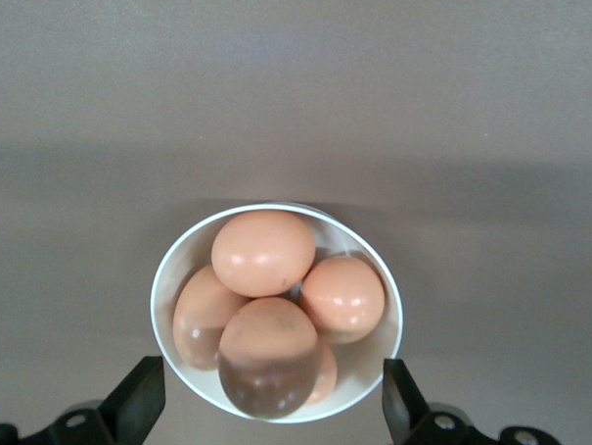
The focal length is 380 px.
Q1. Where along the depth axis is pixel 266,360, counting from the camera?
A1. approx. 150 mm

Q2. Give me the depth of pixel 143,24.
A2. approx. 183 mm

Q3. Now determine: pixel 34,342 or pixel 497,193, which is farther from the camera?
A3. pixel 34,342

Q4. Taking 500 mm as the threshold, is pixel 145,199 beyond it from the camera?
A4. no

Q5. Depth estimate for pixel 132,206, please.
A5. approx. 214 mm

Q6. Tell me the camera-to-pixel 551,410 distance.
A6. approx. 239 mm

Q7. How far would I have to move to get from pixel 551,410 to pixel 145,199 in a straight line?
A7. approx. 285 mm

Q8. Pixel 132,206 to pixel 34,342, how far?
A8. approx. 126 mm

